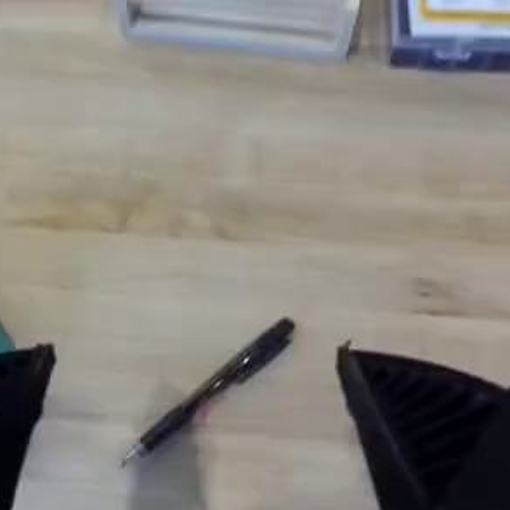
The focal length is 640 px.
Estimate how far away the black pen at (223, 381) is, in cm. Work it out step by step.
Real size: about 14.2 cm
Edges: (122, 463), (294, 325)
Size in the image = sqrt((294 - 122)^2 + (463 - 325)^2) = 221 px
Distance = focal length * real size / size in the image = 640 * 14.2 / 221 = 41.1 cm
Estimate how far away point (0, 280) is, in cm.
44.8
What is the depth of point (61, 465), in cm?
40.4
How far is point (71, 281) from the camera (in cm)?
44.6
